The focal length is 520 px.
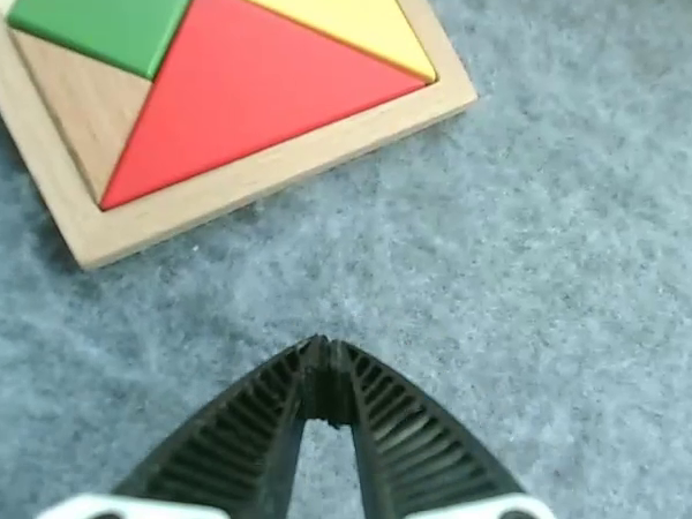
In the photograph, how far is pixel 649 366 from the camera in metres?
0.168

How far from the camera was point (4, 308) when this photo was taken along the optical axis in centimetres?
12.4

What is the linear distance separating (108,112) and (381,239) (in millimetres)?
78

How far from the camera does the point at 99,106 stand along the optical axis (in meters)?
0.129

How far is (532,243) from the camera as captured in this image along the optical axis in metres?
0.165

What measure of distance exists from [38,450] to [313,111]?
0.106m

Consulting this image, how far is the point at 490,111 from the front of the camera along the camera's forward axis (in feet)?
0.554

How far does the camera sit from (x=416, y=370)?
0.148 m

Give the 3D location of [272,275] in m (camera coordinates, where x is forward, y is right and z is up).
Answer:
(0.142, -0.020, -0.004)

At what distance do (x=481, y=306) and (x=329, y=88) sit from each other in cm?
7.8

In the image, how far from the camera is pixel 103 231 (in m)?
0.124

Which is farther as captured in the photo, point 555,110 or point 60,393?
point 555,110

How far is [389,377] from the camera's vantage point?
0.108 metres

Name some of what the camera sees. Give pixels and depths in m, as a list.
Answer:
- red triangle (247, 84): 0.138 m
- carpet (581, 241): 0.170 m

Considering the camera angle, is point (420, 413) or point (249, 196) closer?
point (420, 413)

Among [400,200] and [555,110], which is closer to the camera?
[400,200]

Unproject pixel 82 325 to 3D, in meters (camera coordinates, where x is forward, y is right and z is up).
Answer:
(0.128, -0.063, -0.016)

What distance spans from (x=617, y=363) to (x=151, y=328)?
141 millimetres
